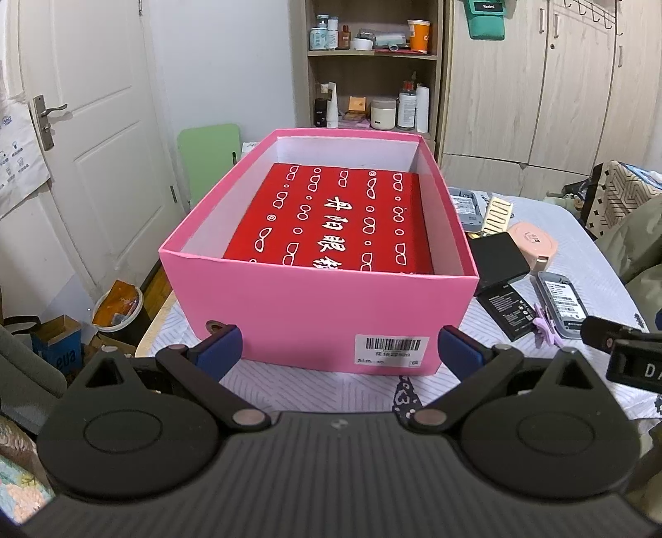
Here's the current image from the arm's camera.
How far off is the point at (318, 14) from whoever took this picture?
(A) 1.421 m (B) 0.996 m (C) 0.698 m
B
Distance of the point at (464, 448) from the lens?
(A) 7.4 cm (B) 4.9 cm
B
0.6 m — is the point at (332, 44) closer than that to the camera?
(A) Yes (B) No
B
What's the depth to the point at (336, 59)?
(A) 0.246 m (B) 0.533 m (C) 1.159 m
C
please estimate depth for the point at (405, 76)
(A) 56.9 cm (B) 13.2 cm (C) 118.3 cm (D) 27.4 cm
C
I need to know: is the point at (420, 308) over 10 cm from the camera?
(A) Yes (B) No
A
